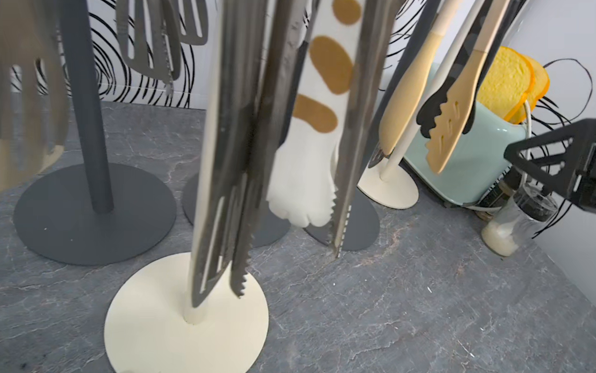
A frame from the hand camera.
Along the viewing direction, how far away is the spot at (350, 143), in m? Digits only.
0.143

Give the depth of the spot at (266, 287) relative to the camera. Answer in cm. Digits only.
35.1

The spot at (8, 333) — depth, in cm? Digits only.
26.5

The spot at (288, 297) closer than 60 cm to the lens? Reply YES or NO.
YES

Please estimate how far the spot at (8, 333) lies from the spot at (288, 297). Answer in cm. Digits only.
22.9

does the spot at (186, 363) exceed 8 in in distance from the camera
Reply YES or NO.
YES

